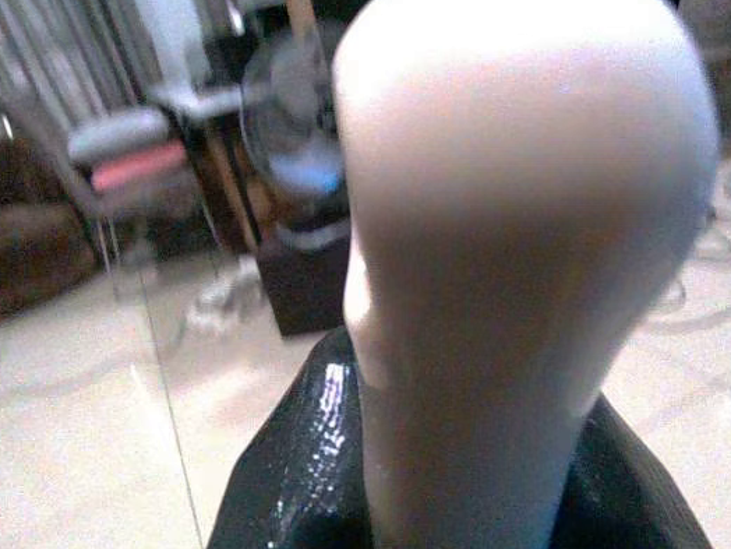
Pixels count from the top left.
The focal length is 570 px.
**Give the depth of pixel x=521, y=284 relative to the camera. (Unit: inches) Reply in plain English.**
Looking through the camera, pixel x=521, y=284 is about 2.1 in away.

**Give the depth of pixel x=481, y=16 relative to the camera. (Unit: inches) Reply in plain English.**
Looking through the camera, pixel x=481, y=16 is about 2.0 in away.

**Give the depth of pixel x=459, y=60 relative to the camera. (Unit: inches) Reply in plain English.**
Looking through the camera, pixel x=459, y=60 is about 2.0 in away.

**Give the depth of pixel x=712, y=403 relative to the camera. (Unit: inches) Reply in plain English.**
Looking through the camera, pixel x=712, y=403 is about 38.9 in away.

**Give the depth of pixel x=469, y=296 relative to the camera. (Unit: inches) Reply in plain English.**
Looking through the camera, pixel x=469, y=296 is about 2.1 in away.

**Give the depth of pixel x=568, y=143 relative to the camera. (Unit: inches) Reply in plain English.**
Looking through the camera, pixel x=568, y=143 is about 1.9 in away.

